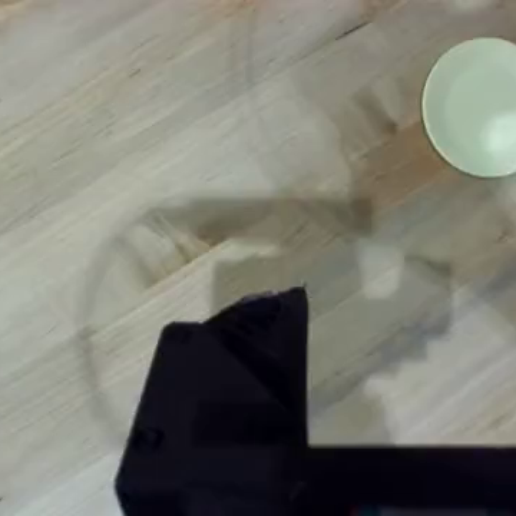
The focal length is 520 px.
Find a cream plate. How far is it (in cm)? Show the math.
Location: (489, 106)
Edges: (488, 37), (488, 177)
Span in the image = 177 - 37 = 140 px
Real span ≈ 11.7 cm
Depth = focal length · real span / span in the image = 520 · 11.7 / 140 = 43.5 cm
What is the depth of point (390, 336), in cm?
43.0
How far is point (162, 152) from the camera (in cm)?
40.7
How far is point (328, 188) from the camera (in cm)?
42.3
